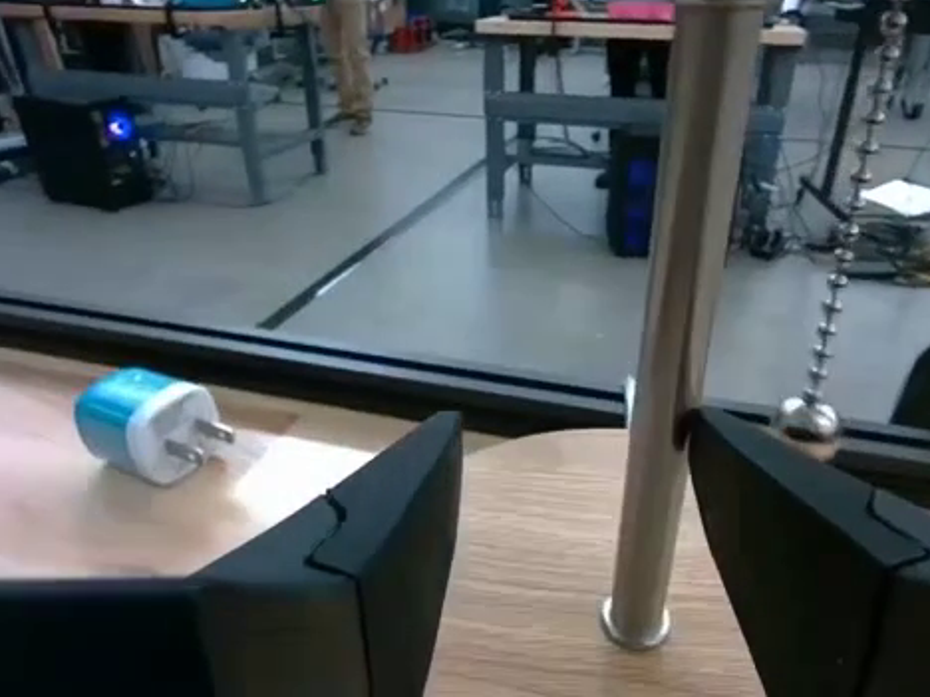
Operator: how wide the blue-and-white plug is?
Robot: 4.2 cm
